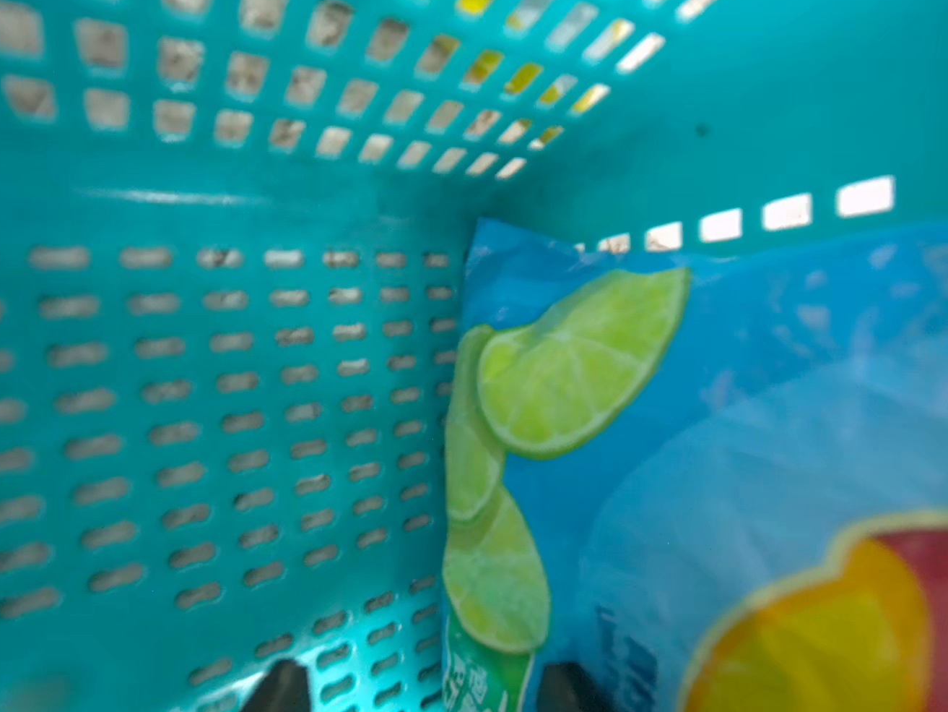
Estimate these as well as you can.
### How far is the fingertip position from the teal basket seen at (106,205)?
10.9 centimetres

